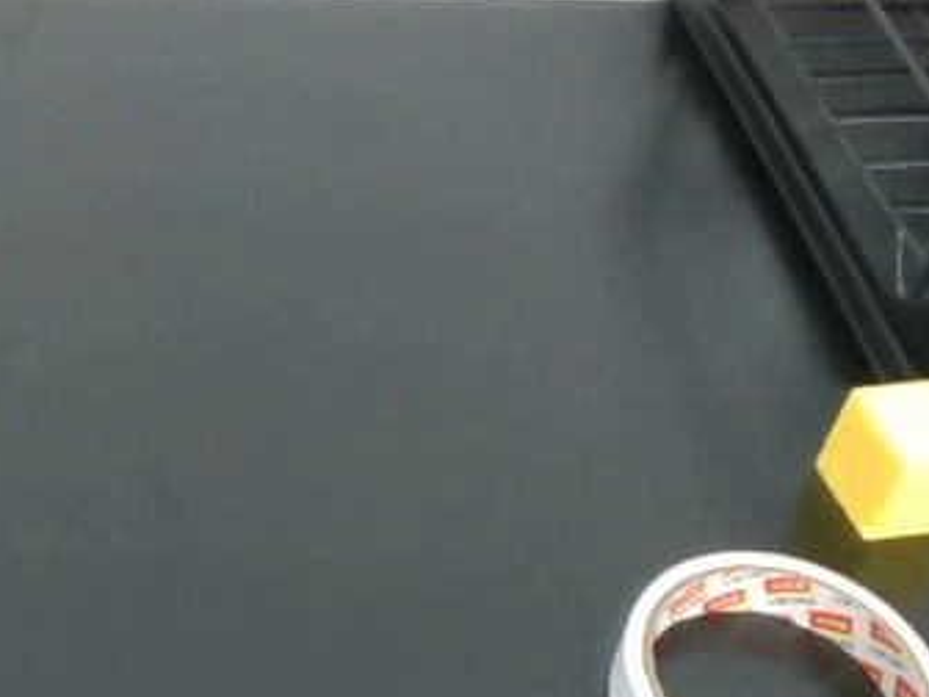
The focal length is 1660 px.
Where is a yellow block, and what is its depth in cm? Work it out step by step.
Position in the image: (913, 457)
Edge pixels: (900, 383), (917, 534)
Span in pixels = √((917 - 900)² + (534 - 383)²) = 152 px
Actual span ≈ 4.9 cm
Depth = focal length · actual span / span in pixels = 1660 · 4.9 / 152 = 53.5 cm
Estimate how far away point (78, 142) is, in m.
0.633
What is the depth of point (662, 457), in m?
0.551
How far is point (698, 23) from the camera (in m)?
0.731
